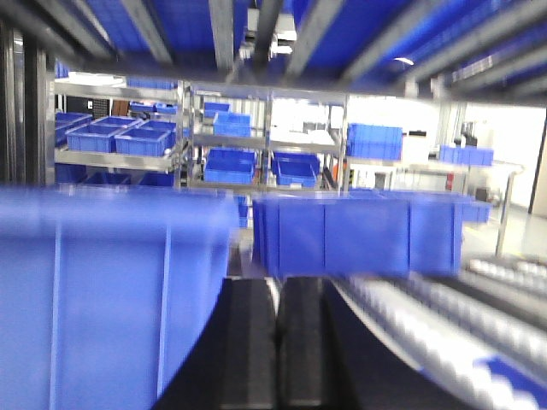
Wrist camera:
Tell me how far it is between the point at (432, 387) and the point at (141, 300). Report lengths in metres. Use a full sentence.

Between the point at (432, 387) and the point at (141, 300), the distance is 0.244 m.

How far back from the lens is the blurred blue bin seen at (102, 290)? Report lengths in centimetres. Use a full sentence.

Seen from the camera, the blurred blue bin seen at (102, 290) lies at a depth of 27.5 cm.

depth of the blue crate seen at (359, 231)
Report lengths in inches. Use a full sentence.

Seen from the camera, the blue crate seen at (359, 231) lies at a depth of 36.6 in.

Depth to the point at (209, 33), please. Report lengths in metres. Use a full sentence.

The point at (209, 33) has a depth from the camera of 0.883 m.

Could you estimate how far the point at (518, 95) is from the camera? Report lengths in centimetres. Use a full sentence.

The distance between the lens and the point at (518, 95) is 100.0 cm.

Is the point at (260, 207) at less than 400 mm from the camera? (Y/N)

N.

